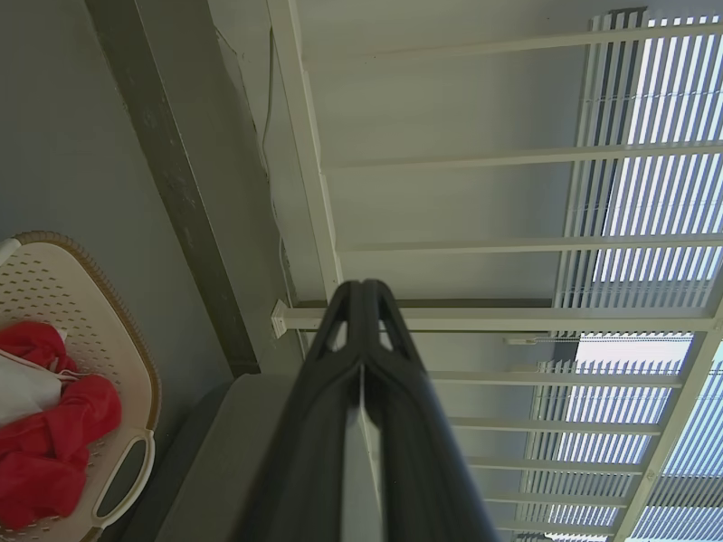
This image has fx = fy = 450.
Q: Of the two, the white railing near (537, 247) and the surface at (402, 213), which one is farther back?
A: the surface at (402, 213)
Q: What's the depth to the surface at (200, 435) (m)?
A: 0.718 metres
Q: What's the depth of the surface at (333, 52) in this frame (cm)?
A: 74.5 centimetres
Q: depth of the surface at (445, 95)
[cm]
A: 94.7 centimetres
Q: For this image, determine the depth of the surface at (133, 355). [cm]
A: 51.0 centimetres
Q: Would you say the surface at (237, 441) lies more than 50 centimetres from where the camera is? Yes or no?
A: yes
